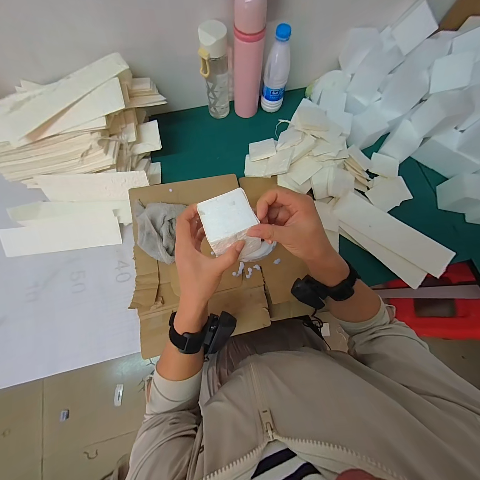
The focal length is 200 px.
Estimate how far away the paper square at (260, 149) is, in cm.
53.6
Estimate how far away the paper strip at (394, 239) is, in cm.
45.8
